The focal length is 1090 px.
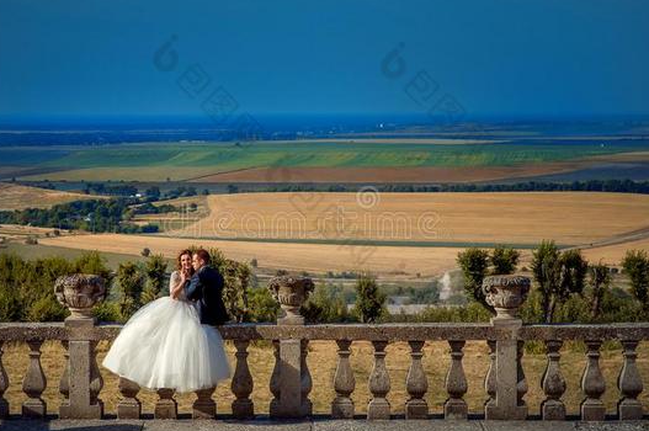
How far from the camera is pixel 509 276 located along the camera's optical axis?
997cm

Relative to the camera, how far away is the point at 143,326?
997cm

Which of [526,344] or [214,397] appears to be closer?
[214,397]

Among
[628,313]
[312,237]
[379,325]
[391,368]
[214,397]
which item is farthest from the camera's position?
[312,237]

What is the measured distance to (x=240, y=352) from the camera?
10.2 meters

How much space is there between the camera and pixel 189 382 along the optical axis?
9855 mm

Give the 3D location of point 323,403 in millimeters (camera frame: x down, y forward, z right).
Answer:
(2376, 13803, -16)

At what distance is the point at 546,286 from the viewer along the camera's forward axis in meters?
22.2

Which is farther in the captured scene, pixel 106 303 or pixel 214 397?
pixel 106 303

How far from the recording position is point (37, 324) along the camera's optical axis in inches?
399

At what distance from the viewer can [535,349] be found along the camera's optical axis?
17548 millimetres

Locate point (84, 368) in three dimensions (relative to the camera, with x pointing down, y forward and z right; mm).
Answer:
(1433, 10176, -2244)

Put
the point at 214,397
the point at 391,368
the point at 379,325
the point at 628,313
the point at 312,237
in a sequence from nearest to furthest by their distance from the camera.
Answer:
the point at 379,325 < the point at 214,397 < the point at 391,368 < the point at 628,313 < the point at 312,237

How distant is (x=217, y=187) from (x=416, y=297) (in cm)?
4708

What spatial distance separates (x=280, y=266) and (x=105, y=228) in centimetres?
1285

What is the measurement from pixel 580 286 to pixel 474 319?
10.4 ft

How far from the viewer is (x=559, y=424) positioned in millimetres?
10155

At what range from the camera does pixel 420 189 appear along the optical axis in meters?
77.3

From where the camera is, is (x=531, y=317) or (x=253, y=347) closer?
(x=253, y=347)

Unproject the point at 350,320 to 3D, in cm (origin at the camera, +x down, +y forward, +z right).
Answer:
(204, 2108, 50)

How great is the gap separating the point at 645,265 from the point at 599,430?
12.3m

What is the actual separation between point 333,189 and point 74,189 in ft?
60.9

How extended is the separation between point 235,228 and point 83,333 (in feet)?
139
